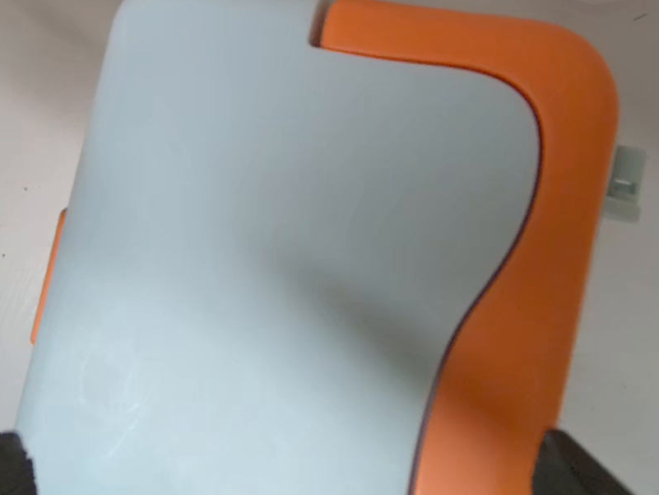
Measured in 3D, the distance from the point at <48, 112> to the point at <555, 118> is 31.9 centimetres.
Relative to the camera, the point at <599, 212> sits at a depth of 14.4 centimetres.
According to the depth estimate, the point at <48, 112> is 34.2 centimetres from the camera.
